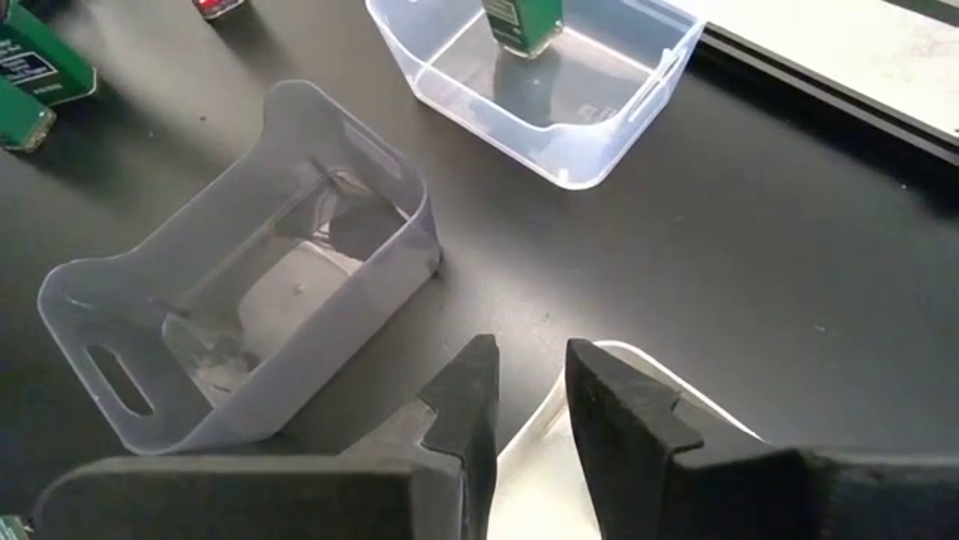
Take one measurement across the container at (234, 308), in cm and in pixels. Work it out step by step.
Physical size ~ 14.1 cm
Edges: (186, 207), (327, 378)
Apparent size = sqrt((327 - 186)**2 + (378 - 207)**2) = 222 px
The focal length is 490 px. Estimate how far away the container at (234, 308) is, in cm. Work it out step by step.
Distance from the camera = focal length * physical size / apparent size = 490 * 14.1 / 222 = 31.1 cm
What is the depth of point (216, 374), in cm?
32.7
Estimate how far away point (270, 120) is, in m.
0.309
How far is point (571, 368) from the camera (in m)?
0.100
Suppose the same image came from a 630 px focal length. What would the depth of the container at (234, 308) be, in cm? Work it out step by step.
Distance from the camera = focal length * physical size / apparent size = 630 * 14.1 / 222 = 40.0 cm
